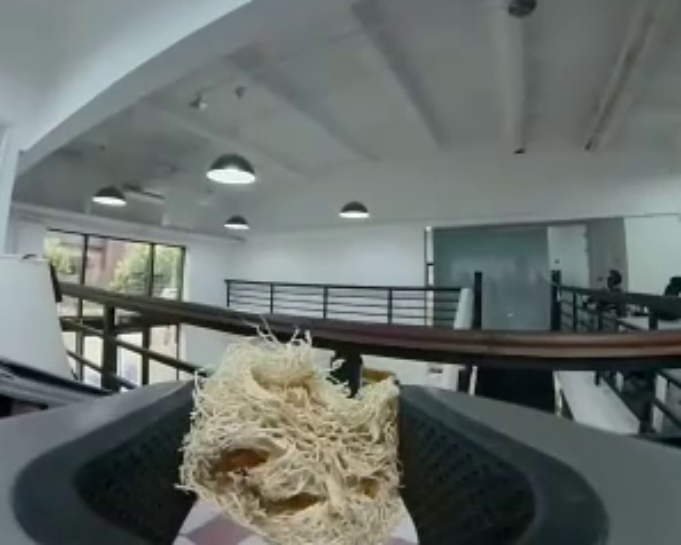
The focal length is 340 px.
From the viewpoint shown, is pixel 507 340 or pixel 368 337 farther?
pixel 368 337

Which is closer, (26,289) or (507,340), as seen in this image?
(26,289)

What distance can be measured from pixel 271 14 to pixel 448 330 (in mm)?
1312

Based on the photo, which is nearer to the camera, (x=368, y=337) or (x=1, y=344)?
(x=1, y=344)

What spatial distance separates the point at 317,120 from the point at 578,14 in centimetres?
357.2

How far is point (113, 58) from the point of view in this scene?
5.297ft

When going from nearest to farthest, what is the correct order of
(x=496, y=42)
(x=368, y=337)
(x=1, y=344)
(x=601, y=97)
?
(x=1, y=344)
(x=368, y=337)
(x=496, y=42)
(x=601, y=97)

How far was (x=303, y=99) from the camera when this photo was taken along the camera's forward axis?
4.300m

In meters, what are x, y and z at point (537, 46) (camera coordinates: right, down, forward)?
(2.206, -2.355, 3.044)

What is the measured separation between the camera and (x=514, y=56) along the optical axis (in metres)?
3.163

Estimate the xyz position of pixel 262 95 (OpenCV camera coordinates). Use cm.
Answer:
(-98.8, -228.1, 401.2)

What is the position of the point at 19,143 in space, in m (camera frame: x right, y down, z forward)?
(-3.032, -1.138, 2.339)

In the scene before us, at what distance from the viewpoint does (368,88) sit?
156.04 inches

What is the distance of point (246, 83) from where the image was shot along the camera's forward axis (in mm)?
3736

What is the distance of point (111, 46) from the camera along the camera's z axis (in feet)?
5.453

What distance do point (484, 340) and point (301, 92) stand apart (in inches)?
167.30

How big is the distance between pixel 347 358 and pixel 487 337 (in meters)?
0.355

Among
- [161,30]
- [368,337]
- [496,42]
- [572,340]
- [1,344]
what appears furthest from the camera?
[496,42]

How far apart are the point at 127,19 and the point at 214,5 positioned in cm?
103.2

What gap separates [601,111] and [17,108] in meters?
6.949

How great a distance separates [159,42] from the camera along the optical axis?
4.403ft

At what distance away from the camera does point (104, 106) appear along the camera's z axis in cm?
177.3

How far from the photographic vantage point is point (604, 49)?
2.865 metres
